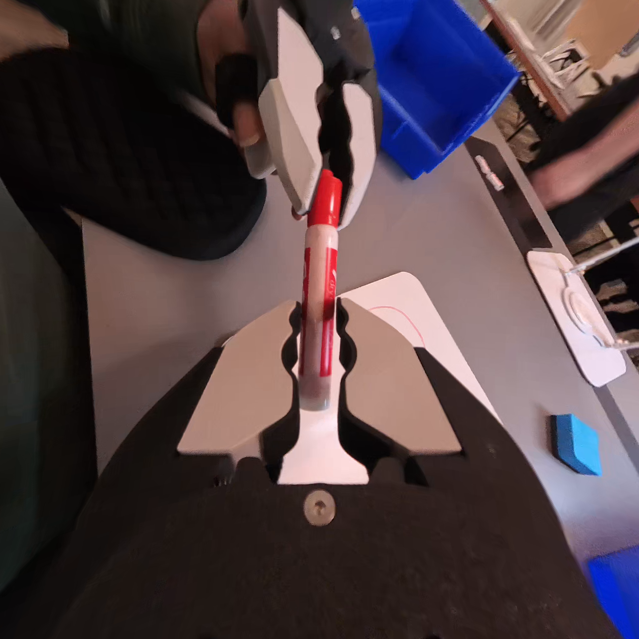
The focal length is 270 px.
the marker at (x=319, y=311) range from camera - 13.3 cm
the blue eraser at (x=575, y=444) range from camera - 28.8 cm
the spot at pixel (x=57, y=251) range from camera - 16.4 cm
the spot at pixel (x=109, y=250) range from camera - 17.6 cm
